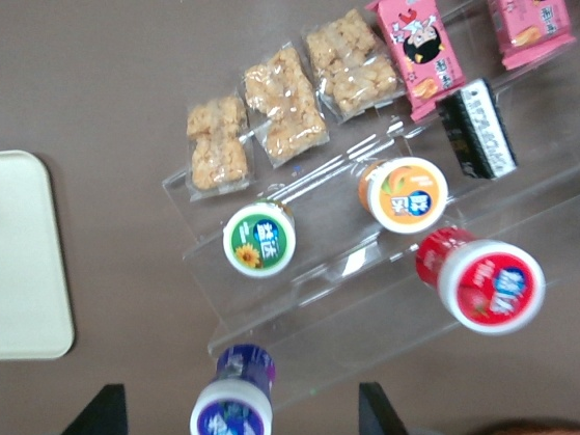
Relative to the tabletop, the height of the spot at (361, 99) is 6 cm.
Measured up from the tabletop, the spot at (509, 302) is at 23 cm.
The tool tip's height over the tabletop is 33 cm.
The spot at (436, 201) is 17 cm above the tabletop.
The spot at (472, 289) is 23 cm above the tabletop.
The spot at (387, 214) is 17 cm above the tabletop.
